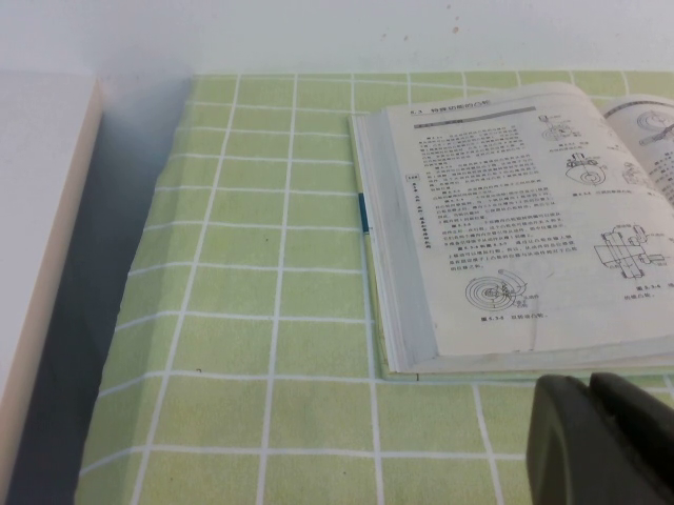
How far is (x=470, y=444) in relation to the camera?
29.2cm

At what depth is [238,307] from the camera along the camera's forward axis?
35.5 centimetres

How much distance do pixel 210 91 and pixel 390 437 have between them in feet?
1.226

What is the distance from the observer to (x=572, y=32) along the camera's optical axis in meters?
0.580

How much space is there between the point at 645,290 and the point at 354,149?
0.237 m

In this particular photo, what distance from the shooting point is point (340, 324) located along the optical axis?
0.348 metres

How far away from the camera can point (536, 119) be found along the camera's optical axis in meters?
0.476

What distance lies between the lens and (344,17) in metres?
0.555

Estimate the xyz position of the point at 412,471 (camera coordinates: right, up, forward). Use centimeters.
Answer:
(3.5, -9.3, 28.1)

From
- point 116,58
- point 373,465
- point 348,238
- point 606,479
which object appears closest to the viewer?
point 606,479

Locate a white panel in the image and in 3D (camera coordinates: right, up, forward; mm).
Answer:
[42,231], at (-183, 18, 405)

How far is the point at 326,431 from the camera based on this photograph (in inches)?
11.61

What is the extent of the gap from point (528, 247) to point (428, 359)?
100 mm

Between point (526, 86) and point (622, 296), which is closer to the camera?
point (622, 296)

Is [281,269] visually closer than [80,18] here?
Yes

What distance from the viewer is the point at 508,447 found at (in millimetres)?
291

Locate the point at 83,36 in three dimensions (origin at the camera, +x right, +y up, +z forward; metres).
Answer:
(-0.213, 0.193, 0.549)

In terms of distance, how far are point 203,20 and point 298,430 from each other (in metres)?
0.392
